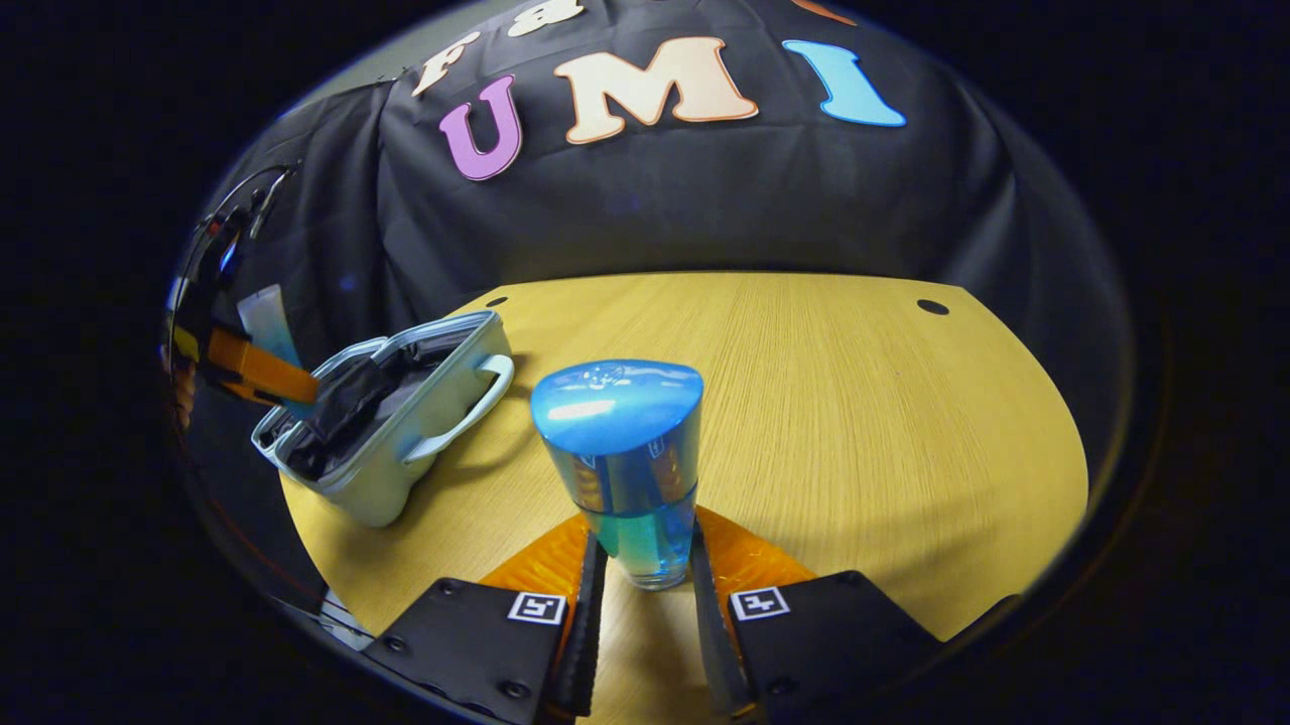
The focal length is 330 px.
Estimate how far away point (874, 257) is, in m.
0.462
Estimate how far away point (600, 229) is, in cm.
62.5
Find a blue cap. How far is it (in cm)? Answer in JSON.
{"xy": [616, 406], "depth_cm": 7.1}
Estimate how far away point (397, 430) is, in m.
0.208
